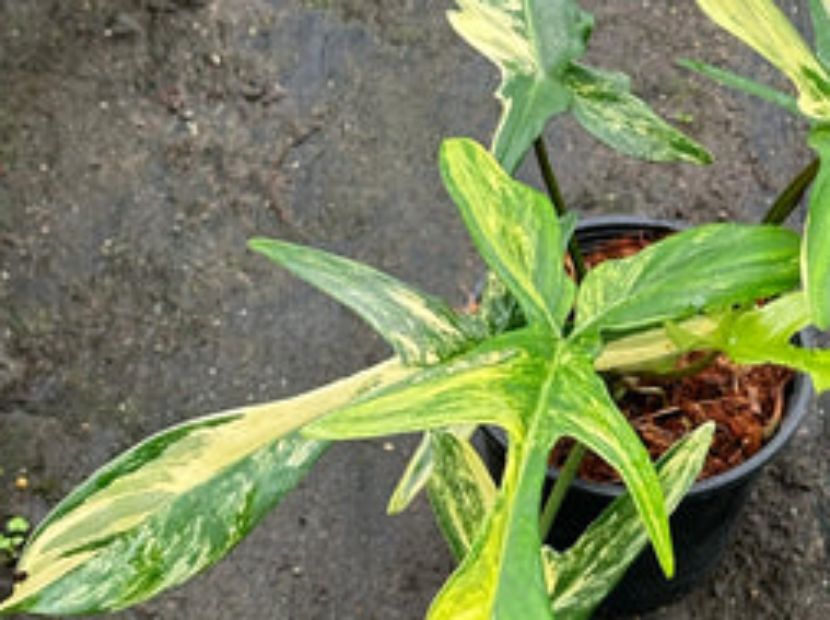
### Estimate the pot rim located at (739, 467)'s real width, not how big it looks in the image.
115 mm

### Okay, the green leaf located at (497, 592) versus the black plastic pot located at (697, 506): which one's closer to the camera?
The green leaf

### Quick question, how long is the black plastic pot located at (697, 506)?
152 mm

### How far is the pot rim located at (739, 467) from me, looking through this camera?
831 mm

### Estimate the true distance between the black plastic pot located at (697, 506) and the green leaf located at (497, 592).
265 mm

